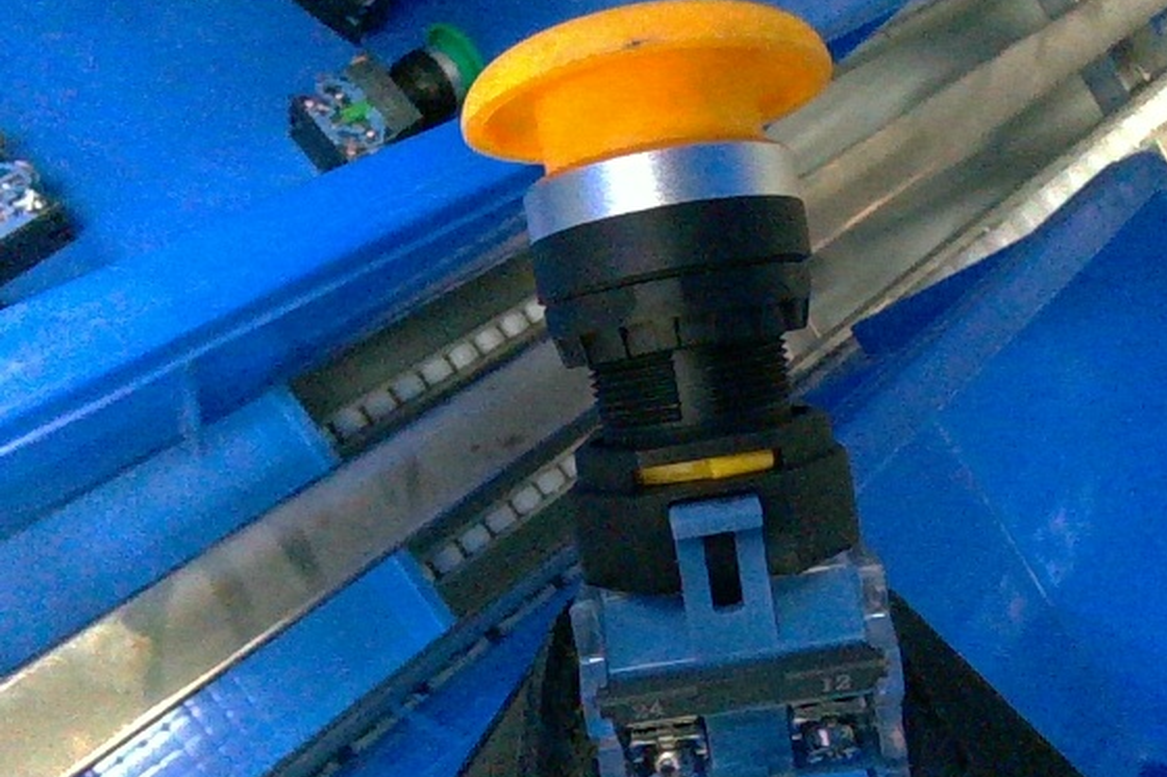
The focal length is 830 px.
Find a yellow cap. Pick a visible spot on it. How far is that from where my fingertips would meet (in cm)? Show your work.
Where the fingertips would meet: at (732, 619), depth: about 10.0 cm
Yellow cap: at (659, 73), depth: about 7.6 cm
Forward = object depth - fingertip depth = 7.6 - 10.0 = -2.4 cm
Right of the fingertips: about -0.9 cm
Down from the fingertips: about -5.6 cm
Straight-line distance = sqrt(forward^2 + right^2 + down^2) = sqrt((-2.4)^2 + (-0.9)^2 + (-5.6)^2) = 6.2 cm
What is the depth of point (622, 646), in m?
0.08
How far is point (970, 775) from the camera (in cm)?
6.8
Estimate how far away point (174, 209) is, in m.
0.30
